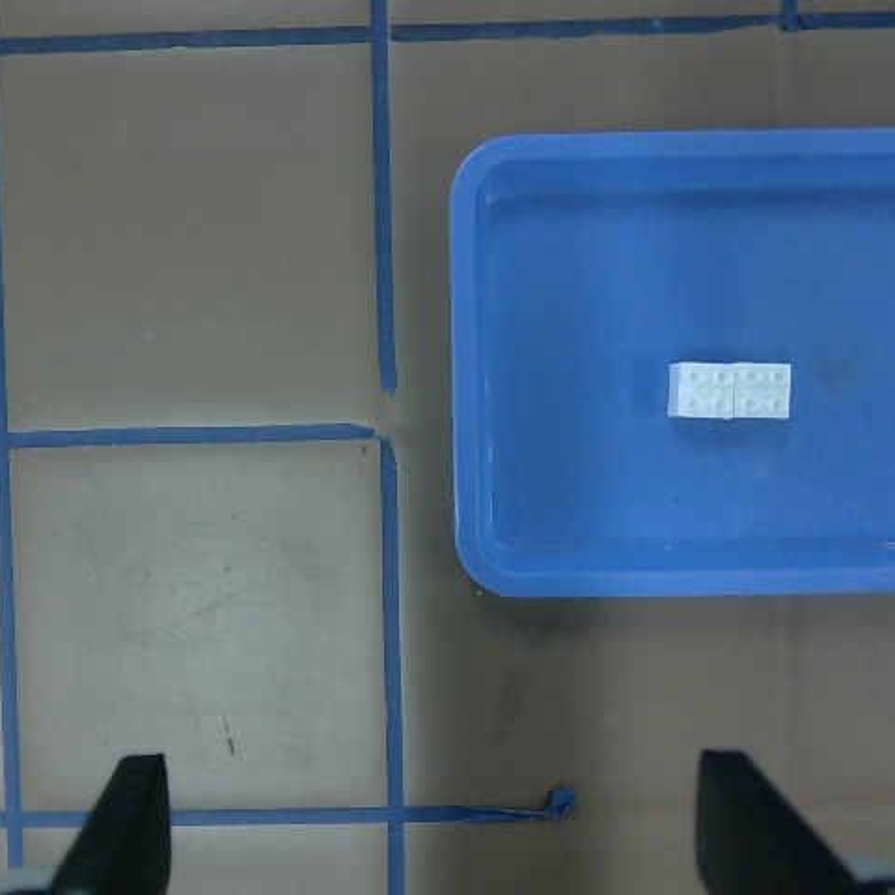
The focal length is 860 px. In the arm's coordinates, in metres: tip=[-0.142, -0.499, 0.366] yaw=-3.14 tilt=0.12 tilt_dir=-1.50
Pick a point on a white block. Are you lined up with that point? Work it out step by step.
White block: at (698, 386)
Going straight down, the gripper lands at: (402, 549)
Gap right in the image ~ 0.174 m
Gap up in the image ~ 0.096 m
Image right, in the arm's axes = (cos(yaw), sin(yaw)) = (cos(-3.14), sin(-3.14)) = (-1.000, -0.002)
Image up, in the arm's axes = (-sin(yaw), cos(yaw)) = (0.002, -1.000)
Move = gap right * image right + gap up * image up = 0.174 * (-1.000, -0.002) + 0.096 * (0.002, -1.000) = (-0.174, -0.096) m
Goal = tip + move = (-0.142, -0.499) + (-0.174, -0.096) = (-0.316, -0.595) m
Length of the move = sqrt((-0.174)**2 + (-0.096)**2) = 0.199 m
Lined up (within 0.02 m)? 0.199 >= 0.02, so no
